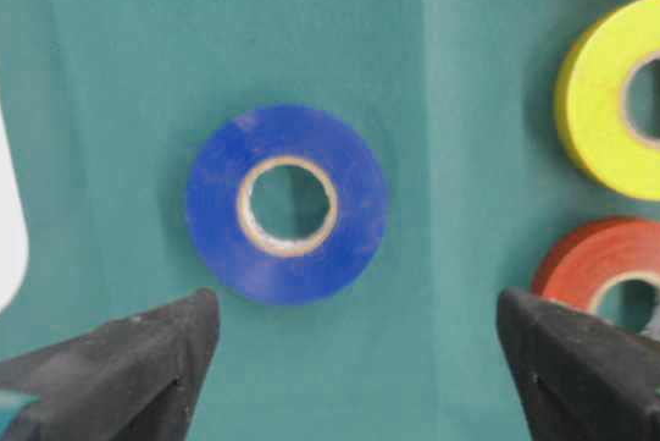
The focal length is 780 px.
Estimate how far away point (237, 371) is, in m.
0.320
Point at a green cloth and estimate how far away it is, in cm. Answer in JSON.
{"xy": [358, 419], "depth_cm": 32.6}
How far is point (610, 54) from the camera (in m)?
0.281
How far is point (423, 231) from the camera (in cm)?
31.0
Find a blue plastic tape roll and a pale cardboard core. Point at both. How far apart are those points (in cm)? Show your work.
Blue plastic tape roll: at (273, 270), depth ≈ 29.6 cm
Pale cardboard core: at (284, 248), depth ≈ 29.8 cm
Offset in the image plane ≈ 0.9 cm
Depth offset = 29.8 − 29.6 = 0.2 cm
Total distance = √(offset in the image plane² + depth offset²) = √(0.9² + 0.2²) = 0.9 cm
